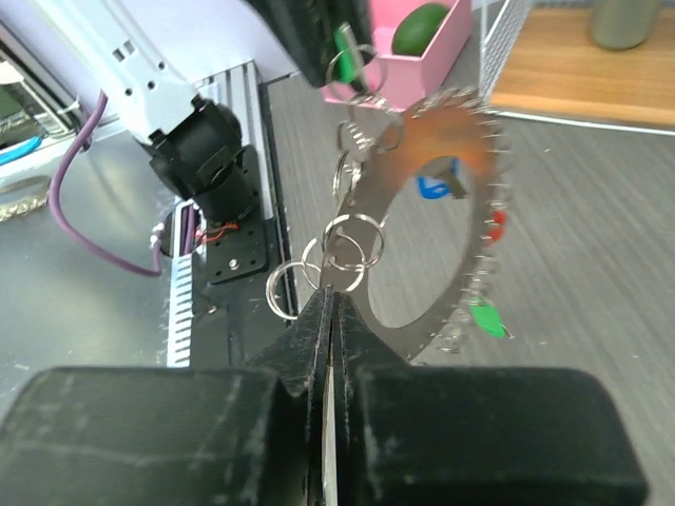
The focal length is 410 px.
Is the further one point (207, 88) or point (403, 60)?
point (207, 88)

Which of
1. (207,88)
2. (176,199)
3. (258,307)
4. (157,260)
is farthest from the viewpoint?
(207,88)

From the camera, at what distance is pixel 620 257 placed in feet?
1.13

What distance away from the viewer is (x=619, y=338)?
311 mm

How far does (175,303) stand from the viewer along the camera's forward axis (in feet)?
1.45

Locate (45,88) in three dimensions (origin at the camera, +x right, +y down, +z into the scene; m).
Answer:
(-0.445, -0.250, 0.619)

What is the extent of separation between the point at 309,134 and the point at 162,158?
22.0 cm

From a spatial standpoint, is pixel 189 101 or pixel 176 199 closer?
pixel 189 101

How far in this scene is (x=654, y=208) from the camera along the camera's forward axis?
1.175 ft

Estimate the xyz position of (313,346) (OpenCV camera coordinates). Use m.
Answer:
(-0.006, 0.021, 0.093)

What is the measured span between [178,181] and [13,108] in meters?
0.67

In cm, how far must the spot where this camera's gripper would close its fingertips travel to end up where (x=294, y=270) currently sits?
28.3

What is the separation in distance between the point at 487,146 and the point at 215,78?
0.60 m

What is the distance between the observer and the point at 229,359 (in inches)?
15.31

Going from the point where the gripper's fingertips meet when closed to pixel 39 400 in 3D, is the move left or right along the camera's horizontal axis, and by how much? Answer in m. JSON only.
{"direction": "left", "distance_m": 0.021}

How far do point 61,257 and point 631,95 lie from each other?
690 millimetres

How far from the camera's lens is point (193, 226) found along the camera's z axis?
502 millimetres

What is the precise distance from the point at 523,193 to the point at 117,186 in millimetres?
532

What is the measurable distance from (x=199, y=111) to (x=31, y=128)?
0.60 meters

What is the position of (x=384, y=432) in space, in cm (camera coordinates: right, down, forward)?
(0.3, 1.4, 3.2)

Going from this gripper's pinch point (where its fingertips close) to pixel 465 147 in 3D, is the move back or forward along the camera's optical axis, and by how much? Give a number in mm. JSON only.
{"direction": "forward", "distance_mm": 36}

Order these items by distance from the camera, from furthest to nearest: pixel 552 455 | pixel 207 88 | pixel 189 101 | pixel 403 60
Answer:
pixel 207 88, pixel 403 60, pixel 189 101, pixel 552 455

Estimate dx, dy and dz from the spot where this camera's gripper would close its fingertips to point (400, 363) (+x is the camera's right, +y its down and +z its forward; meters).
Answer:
(0.015, 0.004, -0.066)

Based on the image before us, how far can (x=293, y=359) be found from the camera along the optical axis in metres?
0.09

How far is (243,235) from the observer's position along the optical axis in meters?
0.46

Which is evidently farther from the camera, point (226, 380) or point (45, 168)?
point (45, 168)

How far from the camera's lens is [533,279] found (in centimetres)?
35.4
